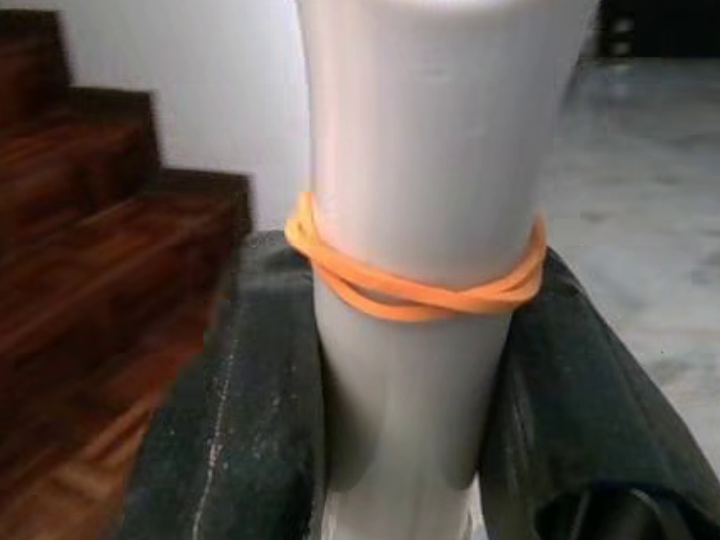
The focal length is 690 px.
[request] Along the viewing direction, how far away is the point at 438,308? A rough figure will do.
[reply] 6 cm
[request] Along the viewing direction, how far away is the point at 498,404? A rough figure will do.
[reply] 8 cm
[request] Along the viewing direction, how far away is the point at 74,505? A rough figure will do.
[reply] 91 cm
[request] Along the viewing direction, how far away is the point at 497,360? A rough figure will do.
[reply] 7 cm
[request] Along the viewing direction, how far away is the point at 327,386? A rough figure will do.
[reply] 7 cm
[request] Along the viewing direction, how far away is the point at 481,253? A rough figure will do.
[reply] 6 cm
